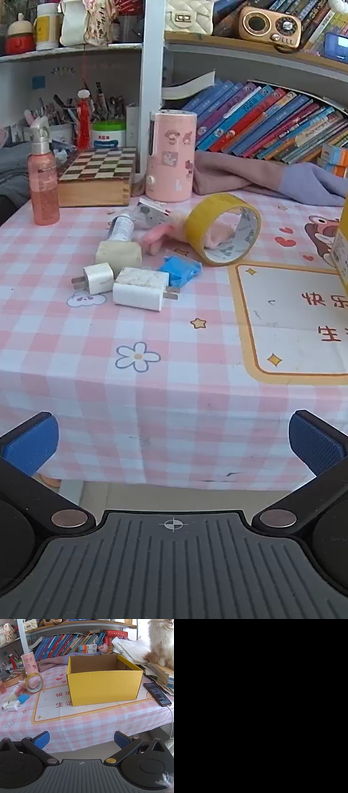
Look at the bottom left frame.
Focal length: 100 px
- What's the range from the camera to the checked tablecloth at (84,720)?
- About 11.3 inches.
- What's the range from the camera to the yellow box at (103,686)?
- About 11.3 inches.
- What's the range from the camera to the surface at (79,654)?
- About 26.5 inches.
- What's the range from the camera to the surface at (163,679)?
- About 15.2 inches.
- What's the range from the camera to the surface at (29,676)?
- About 14.5 inches.
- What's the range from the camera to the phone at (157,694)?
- About 13.9 inches.
